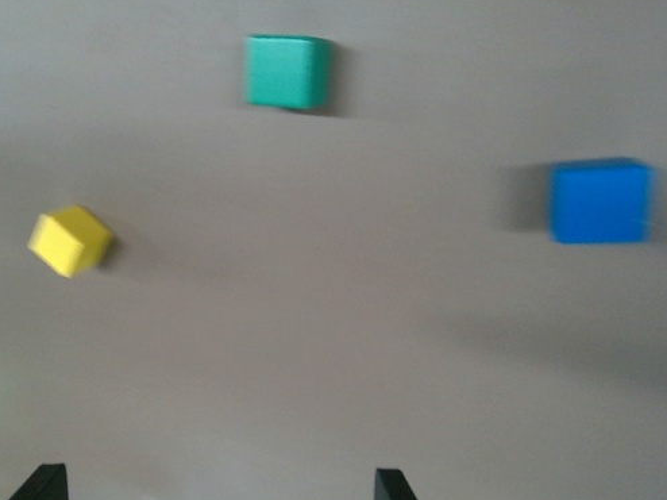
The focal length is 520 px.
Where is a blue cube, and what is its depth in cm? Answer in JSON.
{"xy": [601, 196], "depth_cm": 33.0}
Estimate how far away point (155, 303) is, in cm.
57.0
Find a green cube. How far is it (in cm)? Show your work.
Location: (286, 65)
Edge pixels: (246, 69), (328, 74)
Apparent size = √((328 − 246)² + (74 − 69)²) = 82 px
Real size ≈ 6.4 cm
Distance from the camera = focal length × real size ÷ apparent size = 520 × 6.4 ÷ 82 = 40.6 cm
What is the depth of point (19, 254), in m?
0.627
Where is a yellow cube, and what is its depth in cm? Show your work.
Location: (70, 239)
Edge pixels: (42, 215), (96, 263)
Apparent size = √((96 − 42)² + (263 − 215)²) = 72 px
Real size ≈ 7.3 cm
Distance from the camera = focal length × real size ÷ apparent size = 520 × 7.3 ÷ 72 = 52.7 cm
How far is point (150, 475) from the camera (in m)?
0.675
